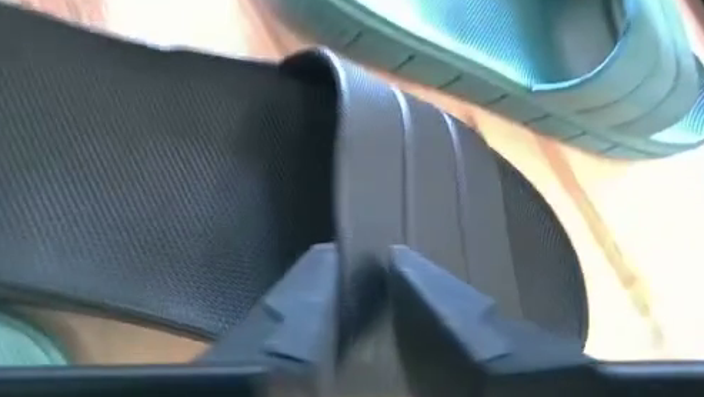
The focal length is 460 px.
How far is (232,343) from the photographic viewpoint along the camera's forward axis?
61 millimetres

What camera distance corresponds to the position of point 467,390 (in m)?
0.067

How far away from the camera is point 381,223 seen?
4.21 inches

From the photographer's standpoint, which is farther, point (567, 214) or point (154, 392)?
point (567, 214)

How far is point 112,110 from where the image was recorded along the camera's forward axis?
11.6 cm

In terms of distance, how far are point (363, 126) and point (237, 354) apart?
0.070 m

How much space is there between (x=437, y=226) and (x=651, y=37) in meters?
0.157

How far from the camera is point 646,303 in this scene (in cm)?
23.5

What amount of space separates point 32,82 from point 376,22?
0.127 meters

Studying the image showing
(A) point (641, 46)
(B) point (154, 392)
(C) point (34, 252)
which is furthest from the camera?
(A) point (641, 46)

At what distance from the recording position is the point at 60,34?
0.388ft

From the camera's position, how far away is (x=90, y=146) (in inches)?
4.37

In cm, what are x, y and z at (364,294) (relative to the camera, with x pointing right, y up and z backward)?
(0.3, -2.0, -9.7)

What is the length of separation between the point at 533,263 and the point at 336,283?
0.085 m

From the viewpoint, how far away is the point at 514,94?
21.5cm

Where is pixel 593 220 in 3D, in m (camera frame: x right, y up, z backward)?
(0.118, -0.011, -0.233)

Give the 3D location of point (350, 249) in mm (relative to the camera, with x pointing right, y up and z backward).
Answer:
(0, -11, -99)

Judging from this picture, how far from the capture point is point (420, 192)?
0.119 metres

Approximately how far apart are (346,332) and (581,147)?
20.2 cm

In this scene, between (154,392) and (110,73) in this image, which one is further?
(110,73)

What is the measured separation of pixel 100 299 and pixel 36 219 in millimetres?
24

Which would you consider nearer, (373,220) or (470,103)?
(373,220)

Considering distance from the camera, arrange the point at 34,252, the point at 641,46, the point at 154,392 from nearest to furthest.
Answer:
1. the point at 154,392
2. the point at 34,252
3. the point at 641,46
